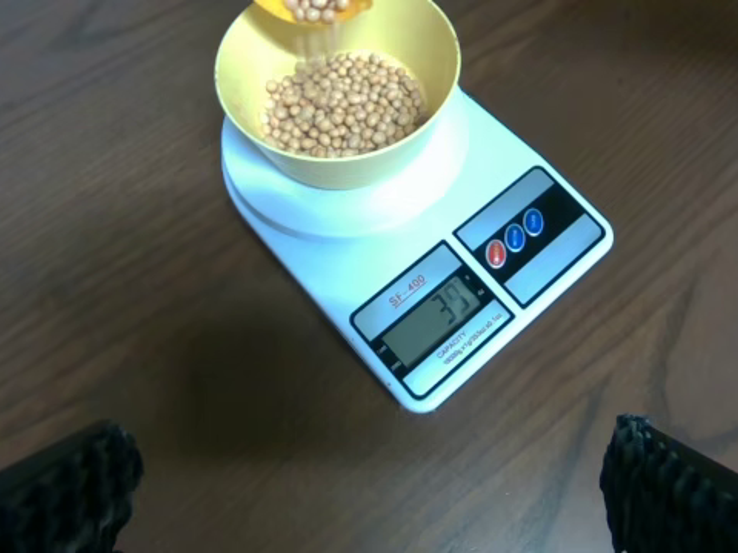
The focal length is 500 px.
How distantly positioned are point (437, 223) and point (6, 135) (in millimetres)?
300

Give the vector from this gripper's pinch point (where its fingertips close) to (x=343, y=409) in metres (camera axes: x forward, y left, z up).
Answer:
(0.162, 0.013, -0.035)

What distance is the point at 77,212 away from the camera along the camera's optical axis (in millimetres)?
313

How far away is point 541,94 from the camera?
33.1 centimetres

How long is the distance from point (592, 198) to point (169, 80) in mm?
295

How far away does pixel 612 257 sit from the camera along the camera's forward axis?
282 mm

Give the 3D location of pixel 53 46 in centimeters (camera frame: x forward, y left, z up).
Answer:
(37.2, 23.6, 17.2)

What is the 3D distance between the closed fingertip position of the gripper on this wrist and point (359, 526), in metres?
0.164

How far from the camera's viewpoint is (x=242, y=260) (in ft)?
0.964

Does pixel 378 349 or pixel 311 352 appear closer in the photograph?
pixel 378 349

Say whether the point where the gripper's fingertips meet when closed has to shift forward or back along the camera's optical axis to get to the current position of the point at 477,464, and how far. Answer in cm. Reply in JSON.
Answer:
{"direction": "forward", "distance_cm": 14.8}

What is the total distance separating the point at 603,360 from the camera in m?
0.260

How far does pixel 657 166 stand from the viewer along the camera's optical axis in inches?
11.98

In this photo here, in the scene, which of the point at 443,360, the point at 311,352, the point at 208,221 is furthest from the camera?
the point at 208,221

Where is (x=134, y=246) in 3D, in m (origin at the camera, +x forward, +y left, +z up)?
(0.301, 0.141, 0.018)

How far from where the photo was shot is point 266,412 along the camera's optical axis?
25.9 cm

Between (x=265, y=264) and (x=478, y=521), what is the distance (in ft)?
0.578

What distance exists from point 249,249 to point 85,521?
224 mm

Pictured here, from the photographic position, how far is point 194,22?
37.4 cm

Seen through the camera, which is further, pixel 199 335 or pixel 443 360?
pixel 199 335

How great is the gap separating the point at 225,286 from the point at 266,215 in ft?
0.172

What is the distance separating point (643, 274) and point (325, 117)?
196 millimetres

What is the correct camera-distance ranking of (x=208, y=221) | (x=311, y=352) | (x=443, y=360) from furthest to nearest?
(x=208, y=221)
(x=311, y=352)
(x=443, y=360)

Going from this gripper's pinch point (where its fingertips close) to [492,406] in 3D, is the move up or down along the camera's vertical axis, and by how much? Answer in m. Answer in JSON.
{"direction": "down", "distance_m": 0.032}

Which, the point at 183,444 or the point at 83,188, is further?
the point at 83,188

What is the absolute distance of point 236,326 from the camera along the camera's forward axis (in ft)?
0.912

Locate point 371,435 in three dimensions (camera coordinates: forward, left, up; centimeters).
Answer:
(25.2, -0.1, -8.0)
